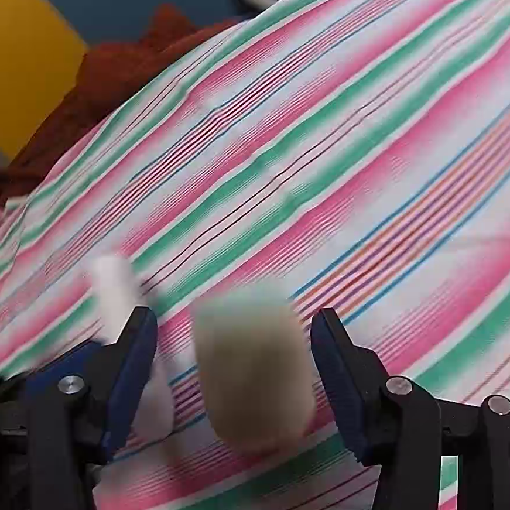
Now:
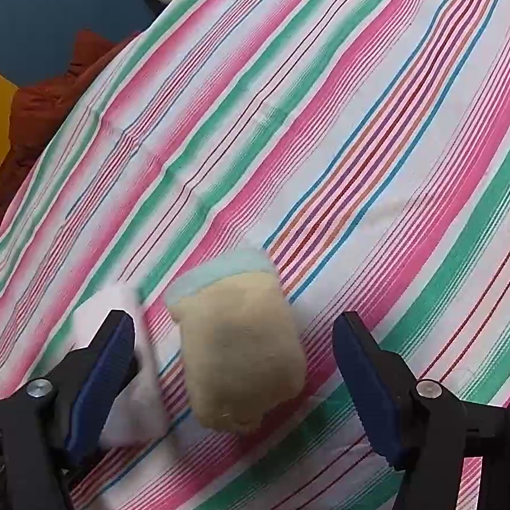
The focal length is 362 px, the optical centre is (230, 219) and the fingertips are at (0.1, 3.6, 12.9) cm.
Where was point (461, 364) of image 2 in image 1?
[505, 390]
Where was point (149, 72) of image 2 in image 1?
[247, 60]
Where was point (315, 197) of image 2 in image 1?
[404, 216]
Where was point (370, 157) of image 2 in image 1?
[458, 192]
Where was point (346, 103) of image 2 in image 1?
[442, 138]
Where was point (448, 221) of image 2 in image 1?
out of view
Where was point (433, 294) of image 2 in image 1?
[493, 322]
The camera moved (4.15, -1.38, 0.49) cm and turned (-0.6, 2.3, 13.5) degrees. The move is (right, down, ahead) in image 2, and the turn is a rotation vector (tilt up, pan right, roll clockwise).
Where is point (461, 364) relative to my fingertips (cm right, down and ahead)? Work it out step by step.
Same point in image 1: (505, 390)
Lens distortion: too large to triangulate
Depth by eye: about 11.4 cm
Right of the camera: about 9.2 cm
Down from the camera: about 5.8 cm
From the fingertips = (right, down, depth) - fingertips = (9.2, 5.8, 11.4) - (0.1, 3.6, 12.9) = (9.1, 2.2, -1.5) cm
Between the fingers? no
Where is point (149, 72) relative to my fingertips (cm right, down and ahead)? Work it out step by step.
Same point in image 1: (247, 60)
Lens distortion: too large to triangulate
Depth by eye: about 30.2 cm
Right of the camera: about -7.3 cm
Down from the camera: about -13.3 cm
From the fingertips = (right, down, depth) - fingertips = (-7.3, -13.3, 30.2) - (0.1, 3.6, 12.9) = (-7.4, -16.9, 17.3) cm
Between the fingers? no
